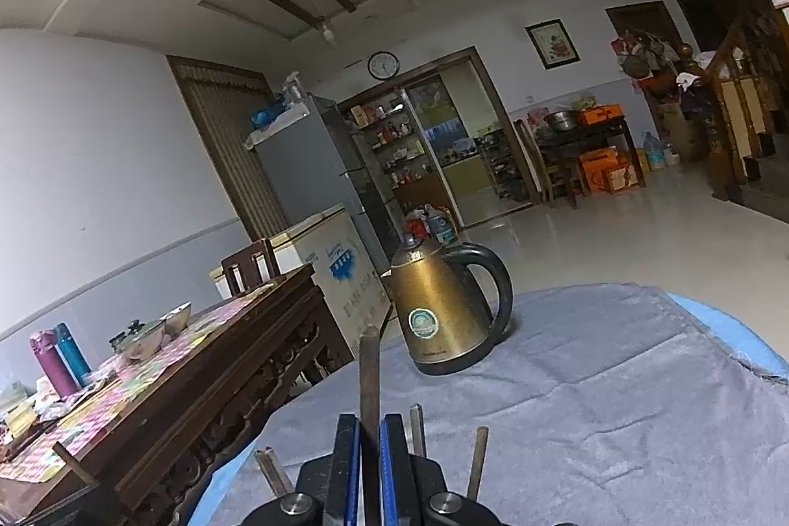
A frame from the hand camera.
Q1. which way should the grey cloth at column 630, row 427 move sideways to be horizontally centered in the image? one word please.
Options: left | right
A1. left

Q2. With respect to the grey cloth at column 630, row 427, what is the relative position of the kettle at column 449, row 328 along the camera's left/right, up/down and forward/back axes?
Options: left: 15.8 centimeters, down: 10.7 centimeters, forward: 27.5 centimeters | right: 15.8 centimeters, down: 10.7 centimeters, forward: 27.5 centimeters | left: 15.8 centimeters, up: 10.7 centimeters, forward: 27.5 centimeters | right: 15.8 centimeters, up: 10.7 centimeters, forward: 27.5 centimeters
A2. left: 15.8 centimeters, up: 10.7 centimeters, forward: 27.5 centimeters

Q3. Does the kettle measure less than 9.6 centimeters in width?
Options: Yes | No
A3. No

